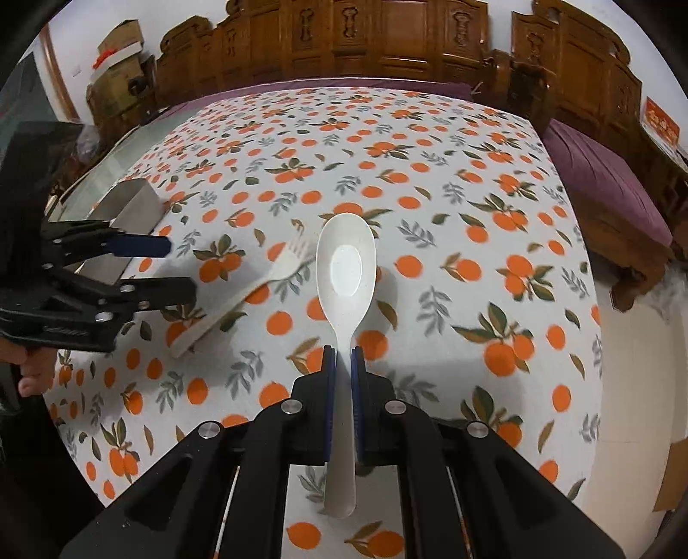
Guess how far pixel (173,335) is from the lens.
190mm
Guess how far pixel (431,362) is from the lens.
161mm
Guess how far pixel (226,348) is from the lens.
180mm
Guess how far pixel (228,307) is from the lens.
198mm
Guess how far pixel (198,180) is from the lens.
313mm
